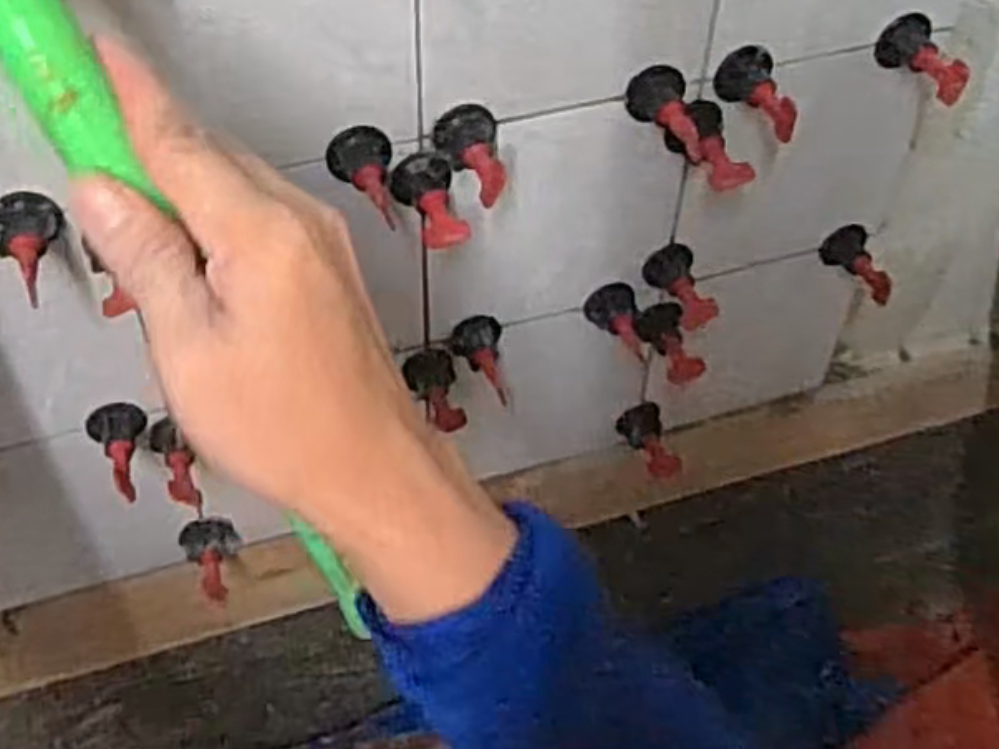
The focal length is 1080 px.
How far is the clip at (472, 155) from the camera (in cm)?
51.1
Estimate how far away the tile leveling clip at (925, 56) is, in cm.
56.0
